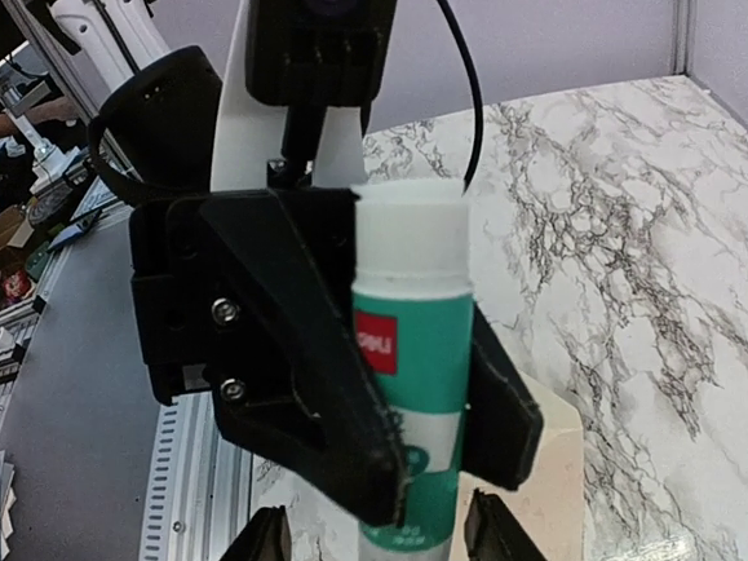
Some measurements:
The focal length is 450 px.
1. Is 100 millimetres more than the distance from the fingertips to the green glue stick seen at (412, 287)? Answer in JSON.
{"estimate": true}
